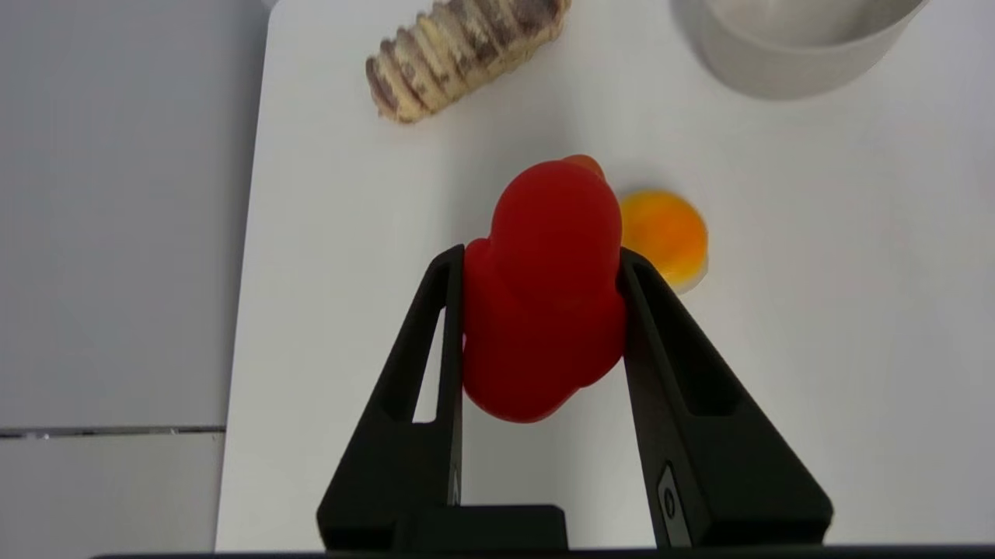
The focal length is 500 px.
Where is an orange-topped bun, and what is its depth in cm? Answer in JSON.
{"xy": [662, 236], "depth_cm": 26.5}
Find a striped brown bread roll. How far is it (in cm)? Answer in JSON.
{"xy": [466, 53], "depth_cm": 34.0}
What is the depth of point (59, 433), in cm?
25.5
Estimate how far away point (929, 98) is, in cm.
28.5
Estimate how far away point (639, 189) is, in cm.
31.7
